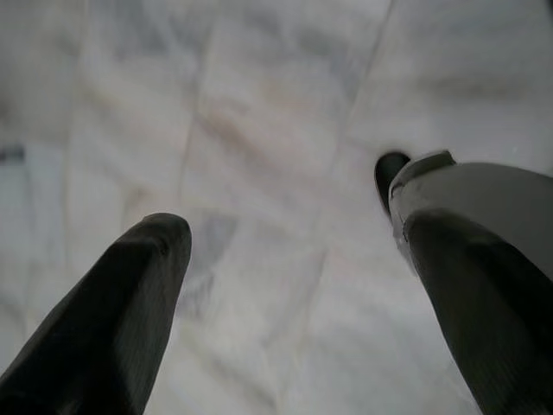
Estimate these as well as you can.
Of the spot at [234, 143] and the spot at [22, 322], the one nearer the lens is the spot at [234, 143].
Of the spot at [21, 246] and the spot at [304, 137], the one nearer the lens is the spot at [304, 137].
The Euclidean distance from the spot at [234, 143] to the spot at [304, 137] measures 12.9 centimeters.
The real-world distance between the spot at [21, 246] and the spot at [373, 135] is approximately 86.4 centimeters.
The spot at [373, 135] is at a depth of 56.7 centimeters.
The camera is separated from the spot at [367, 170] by 57.9 centimeters.
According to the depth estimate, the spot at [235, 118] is 62.2 centimeters from the camera.
